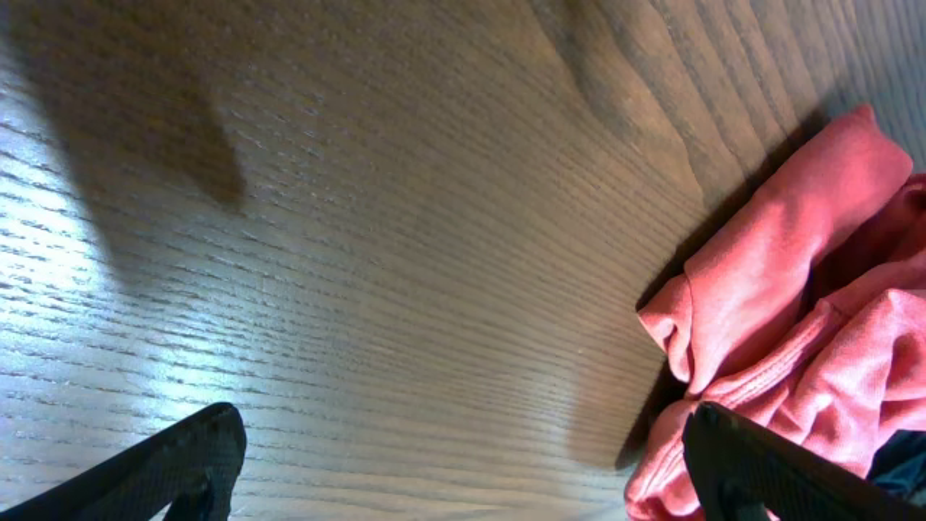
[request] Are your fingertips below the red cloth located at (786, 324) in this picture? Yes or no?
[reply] Yes.
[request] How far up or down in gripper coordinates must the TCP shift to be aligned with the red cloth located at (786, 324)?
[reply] Down by 4.7 centimetres.
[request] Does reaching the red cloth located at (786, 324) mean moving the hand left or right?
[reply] Right.
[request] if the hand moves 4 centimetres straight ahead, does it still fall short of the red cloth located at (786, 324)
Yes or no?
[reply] Yes.
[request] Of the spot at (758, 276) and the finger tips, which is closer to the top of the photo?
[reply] The spot at (758, 276).
